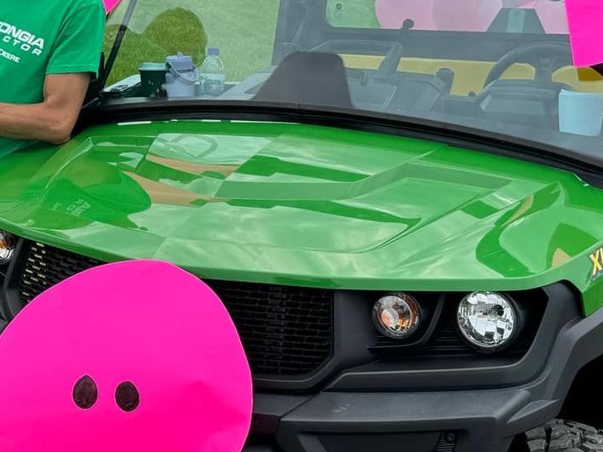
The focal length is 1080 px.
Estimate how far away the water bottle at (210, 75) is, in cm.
324.6
